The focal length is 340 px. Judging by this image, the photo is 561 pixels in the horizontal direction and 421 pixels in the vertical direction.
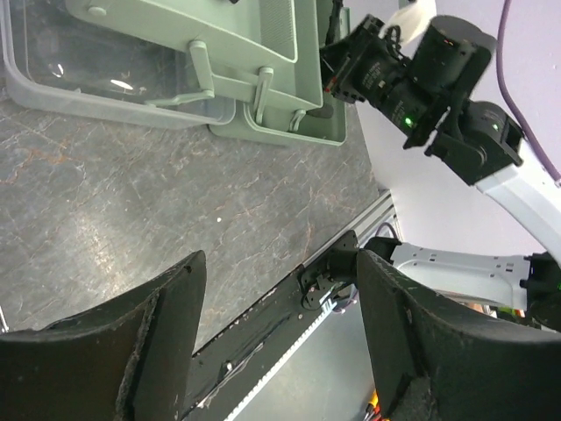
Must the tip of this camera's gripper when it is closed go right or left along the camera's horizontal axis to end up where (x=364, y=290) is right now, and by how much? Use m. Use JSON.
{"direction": "right", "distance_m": 0.032}

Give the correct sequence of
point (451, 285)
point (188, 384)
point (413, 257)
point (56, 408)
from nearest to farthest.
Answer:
1. point (56, 408)
2. point (188, 384)
3. point (451, 285)
4. point (413, 257)

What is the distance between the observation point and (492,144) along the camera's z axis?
352mm

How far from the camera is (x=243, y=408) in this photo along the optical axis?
1.730ft

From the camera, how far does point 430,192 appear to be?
2.738 ft

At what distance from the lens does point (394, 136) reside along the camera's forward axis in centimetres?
81.8

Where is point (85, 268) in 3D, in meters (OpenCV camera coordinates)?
(-0.224, 0.064, 0.381)

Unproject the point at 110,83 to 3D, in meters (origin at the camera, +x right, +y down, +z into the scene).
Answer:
(-0.210, -0.153, 0.407)

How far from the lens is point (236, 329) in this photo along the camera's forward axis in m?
0.526

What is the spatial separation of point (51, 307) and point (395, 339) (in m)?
0.386

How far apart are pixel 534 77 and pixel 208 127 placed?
58.9cm

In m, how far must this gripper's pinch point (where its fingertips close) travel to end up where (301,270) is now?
0.497

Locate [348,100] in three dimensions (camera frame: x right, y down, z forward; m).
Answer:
(0.084, -0.149, 0.459)

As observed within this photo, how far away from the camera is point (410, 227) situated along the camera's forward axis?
0.914m

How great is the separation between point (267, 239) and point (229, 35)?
376mm

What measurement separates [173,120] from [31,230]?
0.185m

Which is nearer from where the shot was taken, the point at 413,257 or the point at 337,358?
the point at 413,257

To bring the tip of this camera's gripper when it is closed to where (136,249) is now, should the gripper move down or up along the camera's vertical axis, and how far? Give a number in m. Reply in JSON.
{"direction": "down", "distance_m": 0.027}

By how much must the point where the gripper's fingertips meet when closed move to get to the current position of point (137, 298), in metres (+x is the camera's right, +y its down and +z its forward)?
(-0.038, 0.004, -0.058)

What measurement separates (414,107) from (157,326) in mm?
365

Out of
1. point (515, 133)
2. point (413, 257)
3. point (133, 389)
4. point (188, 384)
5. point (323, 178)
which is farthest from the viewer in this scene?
point (323, 178)

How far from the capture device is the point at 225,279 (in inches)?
20.39

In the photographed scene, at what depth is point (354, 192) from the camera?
30.83 inches

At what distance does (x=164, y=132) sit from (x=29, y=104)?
15.4cm

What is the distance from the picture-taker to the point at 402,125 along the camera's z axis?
39.2cm

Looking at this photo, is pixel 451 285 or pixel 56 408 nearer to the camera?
pixel 56 408

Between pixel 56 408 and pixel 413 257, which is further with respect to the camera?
pixel 413 257
